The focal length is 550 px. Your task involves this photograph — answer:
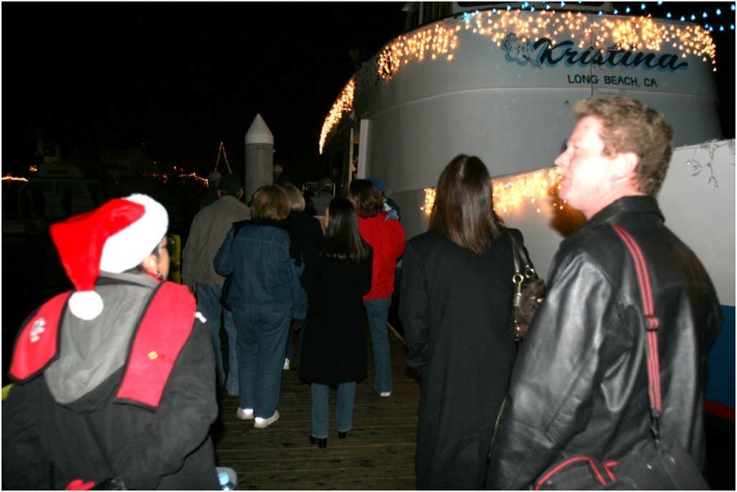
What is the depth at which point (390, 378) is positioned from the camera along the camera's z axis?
5.65 m

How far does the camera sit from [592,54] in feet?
25.1

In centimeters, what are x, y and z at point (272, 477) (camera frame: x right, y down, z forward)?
(-69, 167, 398)

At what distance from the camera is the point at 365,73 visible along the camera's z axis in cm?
1103

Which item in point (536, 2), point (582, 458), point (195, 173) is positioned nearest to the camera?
point (582, 458)

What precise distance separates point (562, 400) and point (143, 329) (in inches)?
50.9

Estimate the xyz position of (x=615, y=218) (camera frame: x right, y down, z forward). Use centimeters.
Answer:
(76, -8, 170)

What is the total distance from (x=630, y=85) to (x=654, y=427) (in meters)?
7.34

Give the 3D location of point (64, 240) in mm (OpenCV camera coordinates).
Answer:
(-971, -18, 1766)

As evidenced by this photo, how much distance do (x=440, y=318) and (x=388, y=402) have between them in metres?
2.94

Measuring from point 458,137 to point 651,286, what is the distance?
21.7 ft

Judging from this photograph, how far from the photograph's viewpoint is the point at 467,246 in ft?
9.16

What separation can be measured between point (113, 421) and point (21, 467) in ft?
1.27

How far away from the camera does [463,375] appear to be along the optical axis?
9.04 feet

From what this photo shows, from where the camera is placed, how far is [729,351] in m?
3.37

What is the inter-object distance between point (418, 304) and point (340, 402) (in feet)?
6.66

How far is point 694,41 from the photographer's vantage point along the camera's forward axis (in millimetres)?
7949

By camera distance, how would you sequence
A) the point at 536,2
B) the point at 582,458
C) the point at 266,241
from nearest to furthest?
the point at 582,458 < the point at 266,241 < the point at 536,2

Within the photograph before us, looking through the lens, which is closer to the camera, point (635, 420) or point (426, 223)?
point (635, 420)

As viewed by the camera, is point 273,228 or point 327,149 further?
point 327,149

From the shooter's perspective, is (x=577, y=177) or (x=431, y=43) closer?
(x=577, y=177)

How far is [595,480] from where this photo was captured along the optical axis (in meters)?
1.55

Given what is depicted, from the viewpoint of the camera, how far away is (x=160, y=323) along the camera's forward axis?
1.77 meters
